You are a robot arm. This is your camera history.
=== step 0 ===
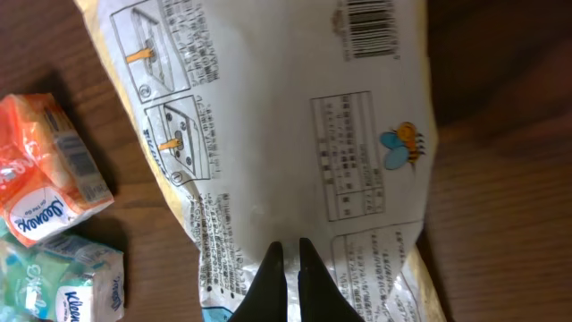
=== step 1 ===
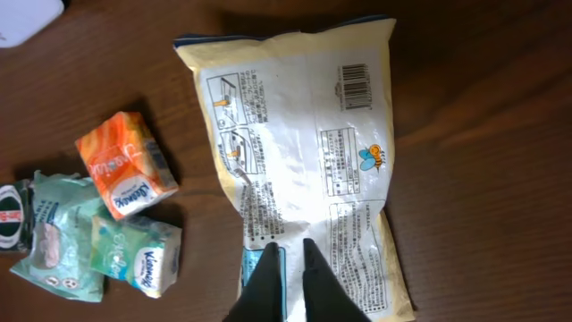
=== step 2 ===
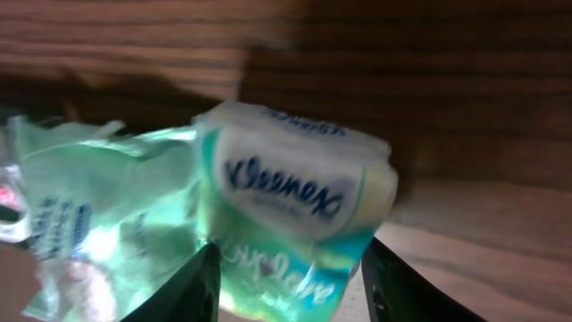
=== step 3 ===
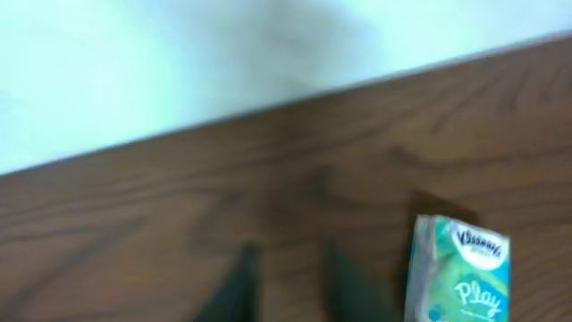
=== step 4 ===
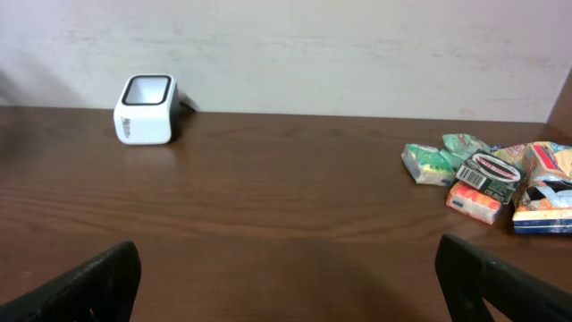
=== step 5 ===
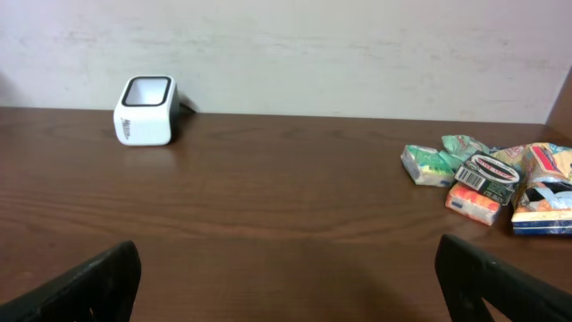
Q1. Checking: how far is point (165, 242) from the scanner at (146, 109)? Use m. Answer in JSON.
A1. {"value_m": 0.244}

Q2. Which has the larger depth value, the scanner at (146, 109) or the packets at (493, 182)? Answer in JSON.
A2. {"value": "scanner"}

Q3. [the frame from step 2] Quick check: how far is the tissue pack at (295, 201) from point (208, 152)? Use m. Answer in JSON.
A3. {"value_m": 0.028}

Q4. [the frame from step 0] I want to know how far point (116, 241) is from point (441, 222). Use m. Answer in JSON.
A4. {"value_m": 0.189}

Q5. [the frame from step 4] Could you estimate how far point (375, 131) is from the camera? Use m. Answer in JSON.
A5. {"value_m": 0.566}

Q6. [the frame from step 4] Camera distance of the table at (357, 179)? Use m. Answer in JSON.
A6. {"value_m": 0.427}

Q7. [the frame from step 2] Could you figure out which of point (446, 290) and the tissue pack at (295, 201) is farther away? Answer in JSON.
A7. {"value": "point (446, 290)"}

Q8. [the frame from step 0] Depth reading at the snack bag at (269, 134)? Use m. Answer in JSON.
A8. {"value_m": 0.097}

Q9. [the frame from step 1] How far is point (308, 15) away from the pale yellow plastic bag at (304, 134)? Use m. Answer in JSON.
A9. {"value_m": 0.093}

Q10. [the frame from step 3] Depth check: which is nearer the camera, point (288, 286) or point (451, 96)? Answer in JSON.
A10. {"value": "point (288, 286)"}

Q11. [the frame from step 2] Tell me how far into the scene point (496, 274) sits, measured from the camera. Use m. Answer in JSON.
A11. {"value_m": 0.100}

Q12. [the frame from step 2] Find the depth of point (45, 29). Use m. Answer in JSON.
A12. {"value_m": 0.107}

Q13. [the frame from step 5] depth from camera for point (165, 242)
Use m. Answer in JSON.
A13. {"value_m": 0.316}

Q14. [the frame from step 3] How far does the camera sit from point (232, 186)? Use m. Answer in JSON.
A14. {"value_m": 0.228}

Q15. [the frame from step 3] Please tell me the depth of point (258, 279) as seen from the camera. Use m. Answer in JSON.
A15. {"value_m": 0.202}

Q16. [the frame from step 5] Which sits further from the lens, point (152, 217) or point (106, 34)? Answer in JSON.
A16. {"value": "point (106, 34)"}

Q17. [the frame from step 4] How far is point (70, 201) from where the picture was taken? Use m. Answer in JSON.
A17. {"value_m": 0.369}

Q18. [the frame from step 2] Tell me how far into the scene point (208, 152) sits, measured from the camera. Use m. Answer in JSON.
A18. {"value_m": 0.081}

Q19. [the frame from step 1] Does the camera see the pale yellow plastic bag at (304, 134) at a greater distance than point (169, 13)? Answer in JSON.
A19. {"value": false}

